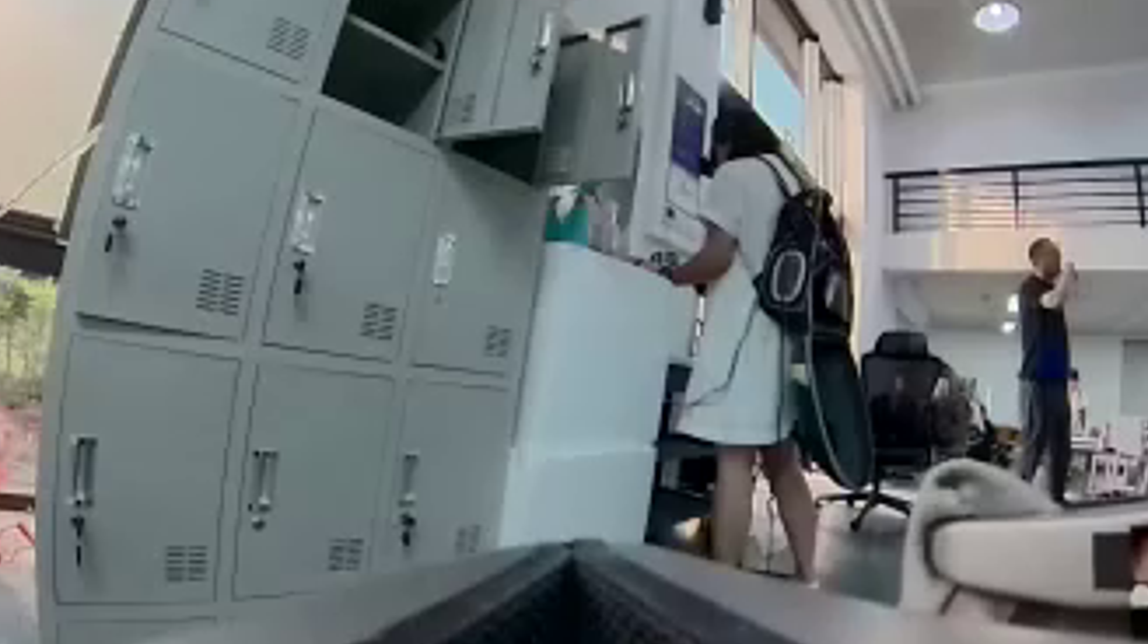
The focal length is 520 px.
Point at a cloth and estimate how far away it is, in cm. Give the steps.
Position in the image: (736, 397)
Endpoints: (732, 443), (740, 159)
Size in pixels = sqrt((740 - 732)^2 + (443 - 159)^2) = 284 px
Actual size ≈ 88.1 cm
Depth = focal length * actual size / size in pixels = 520 * 88.1 / 284 = 161.3 cm
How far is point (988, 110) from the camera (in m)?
5.132
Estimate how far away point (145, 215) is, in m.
0.666
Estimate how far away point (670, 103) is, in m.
2.560
